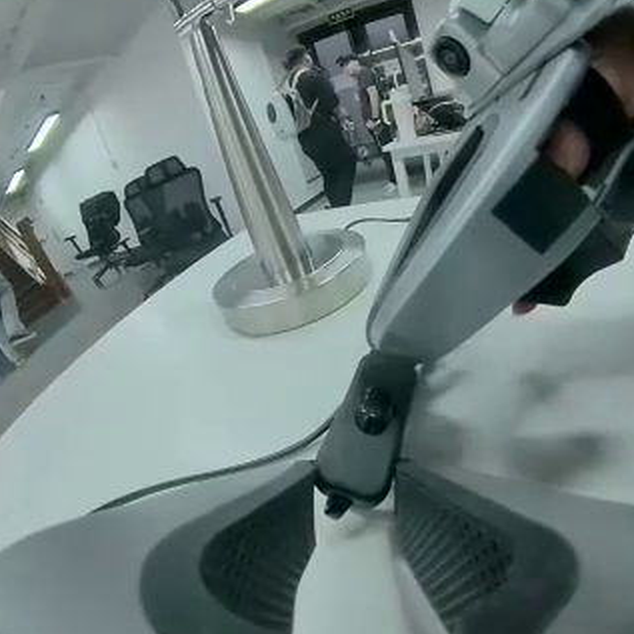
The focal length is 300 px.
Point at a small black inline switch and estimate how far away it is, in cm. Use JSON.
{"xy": [361, 435], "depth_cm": 9.7}
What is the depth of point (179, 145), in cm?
270.8
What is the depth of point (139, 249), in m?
2.50
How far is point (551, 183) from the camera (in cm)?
6.5
